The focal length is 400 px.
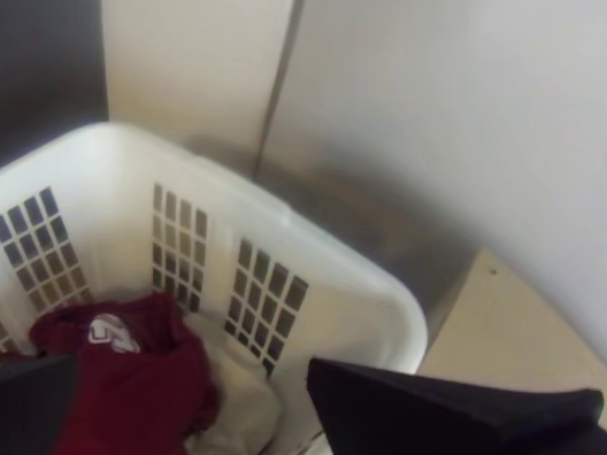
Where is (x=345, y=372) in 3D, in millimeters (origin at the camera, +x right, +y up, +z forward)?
(11, -34, 90)

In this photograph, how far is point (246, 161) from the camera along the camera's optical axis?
0.744 meters

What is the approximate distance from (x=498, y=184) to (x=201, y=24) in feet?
1.823

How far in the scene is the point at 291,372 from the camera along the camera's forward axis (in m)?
0.381

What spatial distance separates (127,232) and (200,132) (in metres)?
0.403

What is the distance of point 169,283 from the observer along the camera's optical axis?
0.460 metres

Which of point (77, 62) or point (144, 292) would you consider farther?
point (77, 62)

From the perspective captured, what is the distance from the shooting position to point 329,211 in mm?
671

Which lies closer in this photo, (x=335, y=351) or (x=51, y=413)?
(x=51, y=413)

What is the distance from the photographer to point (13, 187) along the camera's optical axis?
326 millimetres

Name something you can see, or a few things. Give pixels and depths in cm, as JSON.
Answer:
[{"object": "dark red t-shirt", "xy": [128, 409], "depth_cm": 27.4}, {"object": "white basket", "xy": [109, 172], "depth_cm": 40.4}]

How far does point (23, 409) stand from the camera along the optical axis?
60 millimetres

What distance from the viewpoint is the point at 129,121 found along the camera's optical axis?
3.087 feet

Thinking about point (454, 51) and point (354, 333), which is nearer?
point (354, 333)

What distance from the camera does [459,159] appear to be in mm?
489

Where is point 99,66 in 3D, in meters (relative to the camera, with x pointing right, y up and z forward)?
(-0.498, 0.439, 0.873)

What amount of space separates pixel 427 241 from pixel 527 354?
0.889 ft

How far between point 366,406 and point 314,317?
0.259 meters
